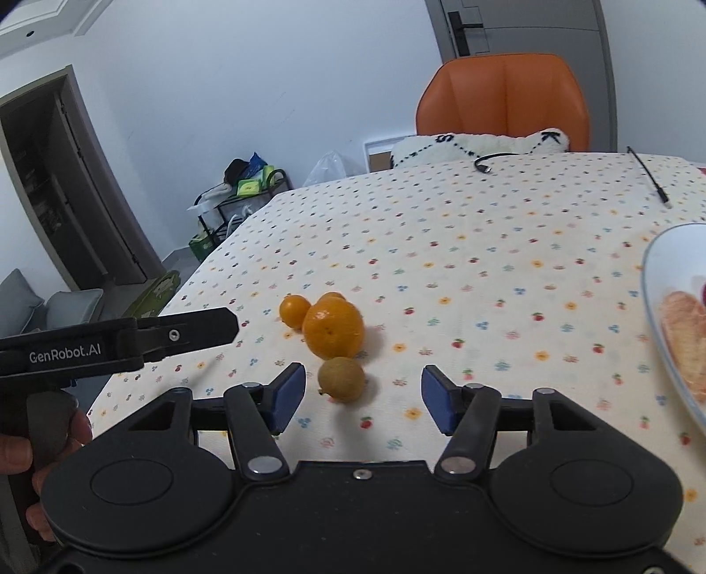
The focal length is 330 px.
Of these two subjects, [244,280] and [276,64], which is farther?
[276,64]

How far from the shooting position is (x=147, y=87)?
62.06 inches

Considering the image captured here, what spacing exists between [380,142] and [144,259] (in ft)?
7.147

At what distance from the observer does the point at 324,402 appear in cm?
18.9

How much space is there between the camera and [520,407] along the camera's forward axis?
0.084 metres

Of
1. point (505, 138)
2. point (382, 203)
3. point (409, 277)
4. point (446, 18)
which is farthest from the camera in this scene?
point (446, 18)

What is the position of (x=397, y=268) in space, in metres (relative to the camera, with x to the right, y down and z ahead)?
(0.030, -0.019, 0.276)

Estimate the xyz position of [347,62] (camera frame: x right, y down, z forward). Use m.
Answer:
(-0.078, -1.157, 1.373)

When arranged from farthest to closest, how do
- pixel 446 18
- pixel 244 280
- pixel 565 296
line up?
pixel 446 18, pixel 244 280, pixel 565 296

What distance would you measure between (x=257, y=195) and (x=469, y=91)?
1.335 meters

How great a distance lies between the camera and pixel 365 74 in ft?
4.595

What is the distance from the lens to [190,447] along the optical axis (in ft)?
0.186

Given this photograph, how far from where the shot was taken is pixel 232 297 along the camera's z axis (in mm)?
316

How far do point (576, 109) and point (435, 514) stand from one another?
82.4cm

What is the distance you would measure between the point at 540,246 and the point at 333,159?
1462 mm

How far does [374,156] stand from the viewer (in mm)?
1606

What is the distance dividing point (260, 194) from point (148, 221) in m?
1.336

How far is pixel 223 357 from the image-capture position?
9.68 inches

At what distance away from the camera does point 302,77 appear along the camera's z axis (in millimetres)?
1462

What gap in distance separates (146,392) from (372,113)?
1660mm

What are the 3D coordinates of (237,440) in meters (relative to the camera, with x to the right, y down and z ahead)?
(-0.027, 0.033, 0.063)

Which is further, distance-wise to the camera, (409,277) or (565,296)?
(409,277)

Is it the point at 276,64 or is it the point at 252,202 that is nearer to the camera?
the point at 276,64
